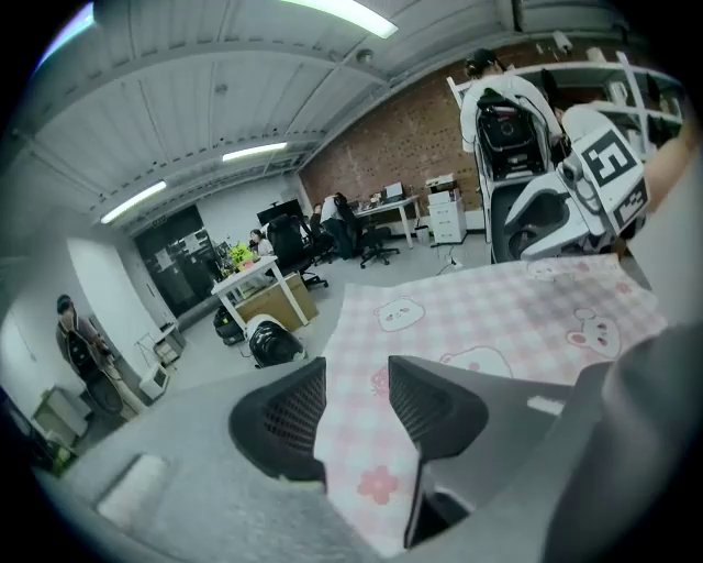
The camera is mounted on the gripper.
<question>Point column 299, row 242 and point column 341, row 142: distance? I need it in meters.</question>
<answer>2.56</answer>
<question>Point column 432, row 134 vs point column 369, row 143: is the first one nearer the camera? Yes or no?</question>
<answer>Yes</answer>
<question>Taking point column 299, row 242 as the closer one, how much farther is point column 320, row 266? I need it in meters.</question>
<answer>1.03</answer>
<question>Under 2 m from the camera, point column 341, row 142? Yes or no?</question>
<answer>No</answer>
